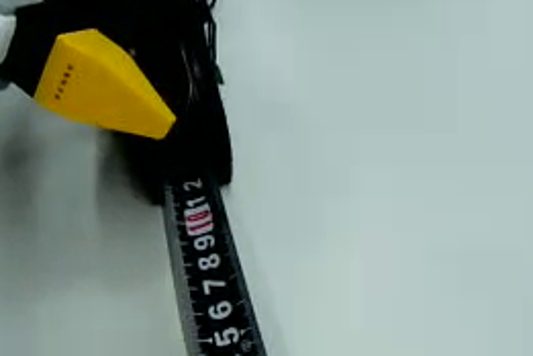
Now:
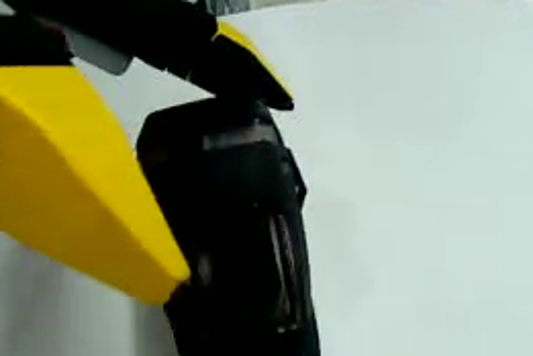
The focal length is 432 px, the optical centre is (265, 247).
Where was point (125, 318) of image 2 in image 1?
[85, 154]
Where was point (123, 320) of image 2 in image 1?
[84, 156]
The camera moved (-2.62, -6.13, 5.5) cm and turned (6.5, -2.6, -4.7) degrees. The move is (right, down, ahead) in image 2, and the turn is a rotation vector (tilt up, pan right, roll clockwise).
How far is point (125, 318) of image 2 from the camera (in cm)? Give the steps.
Match in image 1: (85, 154)
Lens distortion: too large to triangulate
Depth by eye ≈ 16.9 cm
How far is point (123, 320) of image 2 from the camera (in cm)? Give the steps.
Match in image 1: (84, 156)
Lens distortion: too large to triangulate
Depth by eye ≈ 16.8 cm
